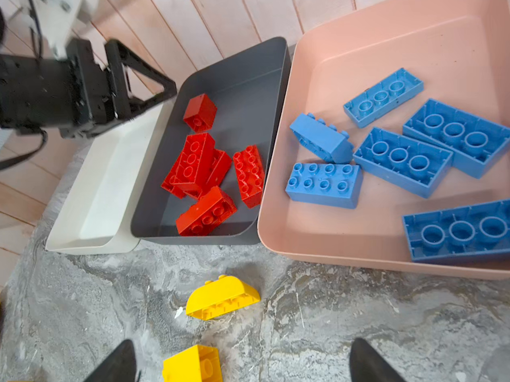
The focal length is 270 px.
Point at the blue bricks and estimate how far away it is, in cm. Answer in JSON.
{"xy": [397, 159], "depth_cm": 22.7}
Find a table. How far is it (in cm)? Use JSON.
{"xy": [418, 339], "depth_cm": 18.1}
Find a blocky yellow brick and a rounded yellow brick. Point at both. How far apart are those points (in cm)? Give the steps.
Blocky yellow brick: pixel (193, 374), depth ≈ 21.8 cm
Rounded yellow brick: pixel (222, 298), depth ≈ 23.6 cm
Offset in the image plane ≈ 5.6 cm
Depth offset = 23.6 − 21.8 = 1.8 cm
Straight-line distance = √(offset in the image plane² + depth offset²) = √(5.6² + 1.8²) = 5.9 cm
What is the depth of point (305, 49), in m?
0.335
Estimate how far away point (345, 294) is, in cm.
21.7
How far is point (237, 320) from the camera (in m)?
0.254
